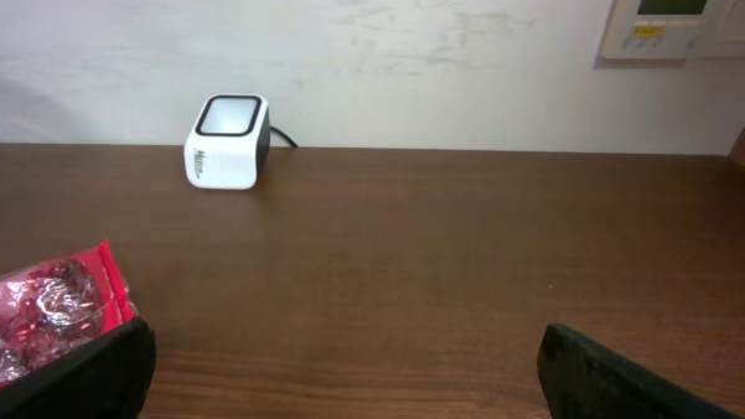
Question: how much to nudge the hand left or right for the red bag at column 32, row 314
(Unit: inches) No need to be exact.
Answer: 8in left, roughly.

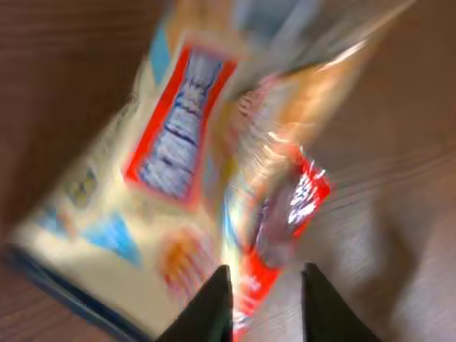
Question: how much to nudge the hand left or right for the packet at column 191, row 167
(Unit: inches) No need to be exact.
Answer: 2in left, roughly.

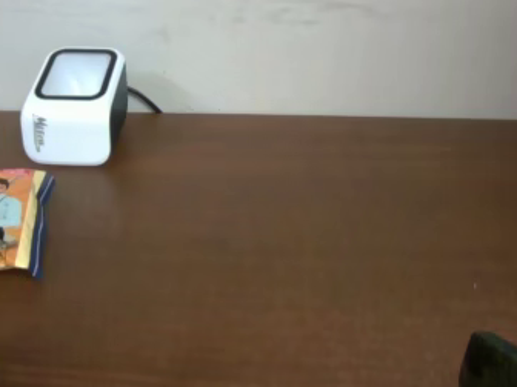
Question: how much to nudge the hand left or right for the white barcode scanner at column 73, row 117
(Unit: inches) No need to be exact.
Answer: 6in left, roughly.

